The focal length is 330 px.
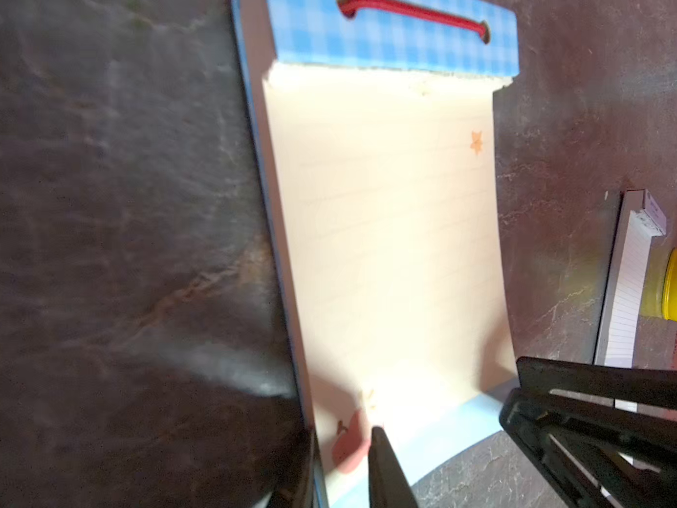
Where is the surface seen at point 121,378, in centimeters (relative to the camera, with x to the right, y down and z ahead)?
(-4.4, 2.4, 6.8)

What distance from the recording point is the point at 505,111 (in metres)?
0.146

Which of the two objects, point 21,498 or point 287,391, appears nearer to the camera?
point 21,498

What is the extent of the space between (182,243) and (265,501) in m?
0.070

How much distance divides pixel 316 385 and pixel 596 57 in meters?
0.252

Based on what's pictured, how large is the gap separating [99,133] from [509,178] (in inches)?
6.10

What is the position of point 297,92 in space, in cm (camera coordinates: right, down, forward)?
(-0.9, -3.5, 7.6)

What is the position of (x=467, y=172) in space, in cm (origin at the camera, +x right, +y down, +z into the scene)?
(4.6, -2.7, 11.7)

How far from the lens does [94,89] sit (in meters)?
0.061

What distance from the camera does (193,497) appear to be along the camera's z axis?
7.9 cm

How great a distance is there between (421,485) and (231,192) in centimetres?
13.2

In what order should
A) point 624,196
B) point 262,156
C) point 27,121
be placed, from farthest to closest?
1. point 624,196
2. point 262,156
3. point 27,121

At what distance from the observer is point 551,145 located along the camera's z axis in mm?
178

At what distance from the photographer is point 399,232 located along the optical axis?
0.100 metres

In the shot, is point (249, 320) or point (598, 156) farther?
point (598, 156)

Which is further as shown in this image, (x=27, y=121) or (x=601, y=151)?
(x=601, y=151)

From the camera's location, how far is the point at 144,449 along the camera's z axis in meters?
0.071

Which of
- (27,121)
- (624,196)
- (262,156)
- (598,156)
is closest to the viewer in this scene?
(27,121)

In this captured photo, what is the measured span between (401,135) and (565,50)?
15.1 cm

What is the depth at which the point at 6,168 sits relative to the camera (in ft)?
0.181

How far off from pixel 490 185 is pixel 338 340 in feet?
0.277

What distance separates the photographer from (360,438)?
9.9 centimetres

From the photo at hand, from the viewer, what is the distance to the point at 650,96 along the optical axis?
0.288m
